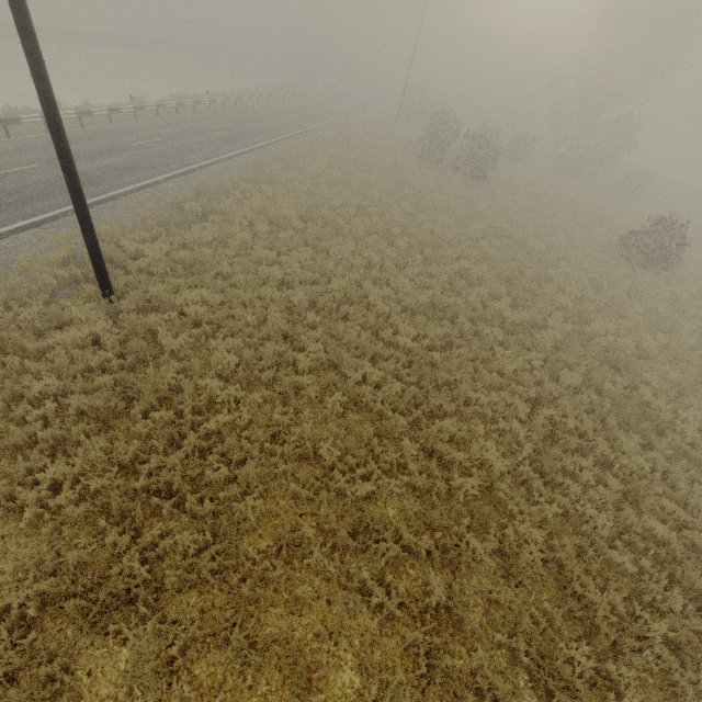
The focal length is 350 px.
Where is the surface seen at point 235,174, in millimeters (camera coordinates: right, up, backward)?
(-5749, 8746, -17438)

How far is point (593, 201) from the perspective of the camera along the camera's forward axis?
28500 millimetres

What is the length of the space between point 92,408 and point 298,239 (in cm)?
920

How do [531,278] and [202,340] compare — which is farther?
[531,278]

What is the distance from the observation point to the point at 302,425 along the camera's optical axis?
288 inches

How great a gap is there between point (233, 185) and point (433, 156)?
61.8 ft

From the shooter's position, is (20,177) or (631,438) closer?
(631,438)

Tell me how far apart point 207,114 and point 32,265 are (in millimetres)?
23029

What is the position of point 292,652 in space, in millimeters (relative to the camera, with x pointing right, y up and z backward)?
(-818, -4195, -4891)

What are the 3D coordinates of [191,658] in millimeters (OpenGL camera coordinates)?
(-2179, -4201, -4793)

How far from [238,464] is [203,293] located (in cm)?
526

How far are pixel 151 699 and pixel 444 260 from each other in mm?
15048

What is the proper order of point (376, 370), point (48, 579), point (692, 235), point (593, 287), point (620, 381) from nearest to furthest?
1. point (48, 579)
2. point (376, 370)
3. point (620, 381)
4. point (593, 287)
5. point (692, 235)

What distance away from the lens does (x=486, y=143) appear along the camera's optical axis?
2512 cm

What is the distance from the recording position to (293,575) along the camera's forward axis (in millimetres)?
5723

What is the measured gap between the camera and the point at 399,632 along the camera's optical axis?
5.43 m

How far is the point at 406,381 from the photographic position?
9273 millimetres

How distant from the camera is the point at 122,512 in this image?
19.1 ft

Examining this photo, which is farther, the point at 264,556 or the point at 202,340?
the point at 202,340

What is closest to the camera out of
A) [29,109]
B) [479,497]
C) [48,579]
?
[48,579]
